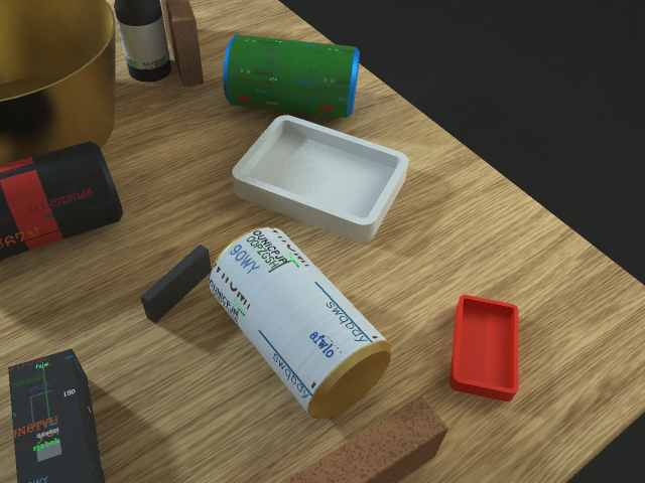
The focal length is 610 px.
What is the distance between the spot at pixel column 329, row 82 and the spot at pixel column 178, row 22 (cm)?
around 15.3 cm
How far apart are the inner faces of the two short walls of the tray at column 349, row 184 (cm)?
around 11.6 cm
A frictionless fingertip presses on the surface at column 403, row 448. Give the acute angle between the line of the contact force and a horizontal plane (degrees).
around 89°
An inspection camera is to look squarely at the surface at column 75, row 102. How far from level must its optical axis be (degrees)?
around 12°
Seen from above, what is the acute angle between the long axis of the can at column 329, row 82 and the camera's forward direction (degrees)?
around 86°
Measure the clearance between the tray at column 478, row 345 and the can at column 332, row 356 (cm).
around 4.7 cm
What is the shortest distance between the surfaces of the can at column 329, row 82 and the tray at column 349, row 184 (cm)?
around 1.3 cm
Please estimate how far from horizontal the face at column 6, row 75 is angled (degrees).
around 77°
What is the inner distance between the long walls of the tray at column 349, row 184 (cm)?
around 8.2 cm
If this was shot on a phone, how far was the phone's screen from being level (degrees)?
around 41°
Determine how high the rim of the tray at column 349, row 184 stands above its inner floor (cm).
around 1.4 cm
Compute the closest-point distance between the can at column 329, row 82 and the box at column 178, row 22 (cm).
around 3.4 cm
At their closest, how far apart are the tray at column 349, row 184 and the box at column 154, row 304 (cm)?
around 7.8 cm
